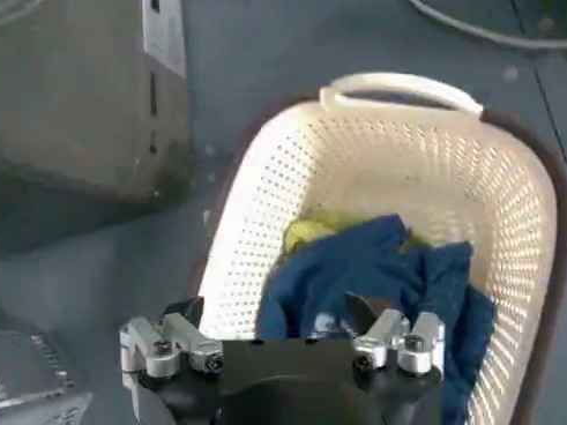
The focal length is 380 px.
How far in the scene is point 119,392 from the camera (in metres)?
0.65

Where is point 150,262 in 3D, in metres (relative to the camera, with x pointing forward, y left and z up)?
(0.677, 0.241, -0.091)

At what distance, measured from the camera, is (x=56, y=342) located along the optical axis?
720 millimetres

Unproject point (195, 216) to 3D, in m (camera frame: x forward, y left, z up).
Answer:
(0.662, 0.155, -0.007)

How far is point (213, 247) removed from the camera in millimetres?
431

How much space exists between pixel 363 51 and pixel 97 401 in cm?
75.3

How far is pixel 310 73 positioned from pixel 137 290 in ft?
1.58

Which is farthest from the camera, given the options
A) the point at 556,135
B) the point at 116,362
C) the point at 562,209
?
the point at 116,362

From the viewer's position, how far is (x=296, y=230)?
1.720ft

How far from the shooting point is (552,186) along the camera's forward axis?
30.5 centimetres

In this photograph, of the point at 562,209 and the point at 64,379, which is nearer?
the point at 562,209

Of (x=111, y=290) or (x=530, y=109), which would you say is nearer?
(x=530, y=109)

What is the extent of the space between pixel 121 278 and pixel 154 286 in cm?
7.8

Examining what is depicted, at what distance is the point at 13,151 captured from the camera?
395 mm

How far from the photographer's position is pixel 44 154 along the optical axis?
42.2cm

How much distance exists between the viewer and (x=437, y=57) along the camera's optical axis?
1.811 ft

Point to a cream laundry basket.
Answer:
(492,150)

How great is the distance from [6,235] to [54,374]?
0.27 metres
